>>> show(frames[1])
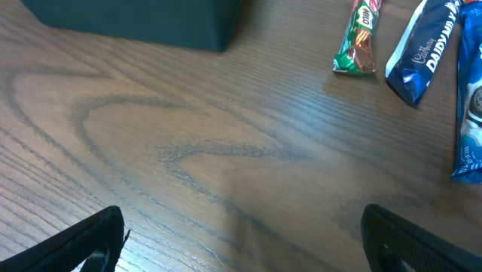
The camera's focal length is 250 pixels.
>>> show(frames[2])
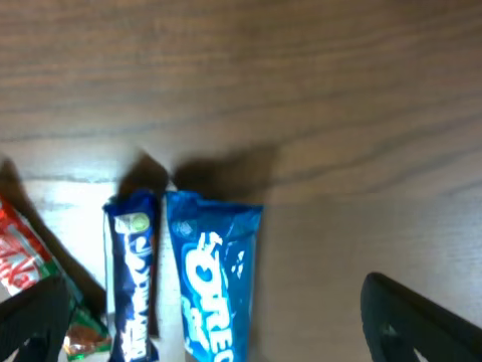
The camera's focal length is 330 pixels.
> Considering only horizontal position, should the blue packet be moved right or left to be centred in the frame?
Right.
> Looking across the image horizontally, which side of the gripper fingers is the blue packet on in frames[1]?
Right.
